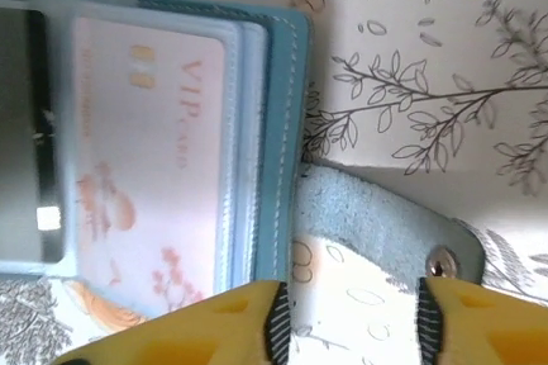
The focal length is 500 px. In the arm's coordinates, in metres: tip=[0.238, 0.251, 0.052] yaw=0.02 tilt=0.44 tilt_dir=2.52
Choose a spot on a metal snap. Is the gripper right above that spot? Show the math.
Metal snap: pixel (441, 261)
Going straight down, the gripper lands at: (402, 227)
Error right in the picture ≈ 0.011 m
Error up in the picture ≈ -0.006 m
Picture right, in the arm's axes = (cos(yaw), sin(yaw)) = (cos(0.02), sin(0.02)) = (1.000, 0.020)
Picture up, in the arm's axes = (-sin(yaw), cos(yaw)) = (-0.020, 1.000)
Move = error right * picture right + error up * picture up = 0.011 * (1.000, 0.020) + (-0.006) * (-0.020, 1.000) = (0.011, -0.006) m
Goal = tip + move = (0.238, 0.251) + (0.011, -0.006) = (0.249, 0.245) m
Length of the move = sqrt(0.011^2 + (-0.006)^2) = 0.013 m
Lined up (within 0.02 m)? 0.013 < 0.02, so yes
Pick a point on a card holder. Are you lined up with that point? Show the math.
Card holder: pixel (176, 99)
Going straight down, the gripper lands at: (402, 227)
Error right in the picture ≈ -0.061 m
Error up in the picture ≈ 0.032 m
Picture right, in the arm's axes = (cos(yaw), sin(yaw)) = (cos(0.02), sin(0.02)) = (1.000, 0.020)
Picture up, in the arm's axes = (-sin(yaw), cos(yaw)) = (-0.020, 1.000)
Move = error right * picture right + error up * picture up = -0.061 * (1.000, 0.020) + 0.032 * (-0.020, 1.000) = (-0.062, 0.031) m
Goal = tip + move = (0.238, 0.251) + (-0.062, 0.031) = (0.176, 0.282) m
Length of the move = sqrt((-0.062)^2 + 0.031^2) = 0.069 m
Lined up (within 0.02 m)? 0.069 >= 0.02, so no
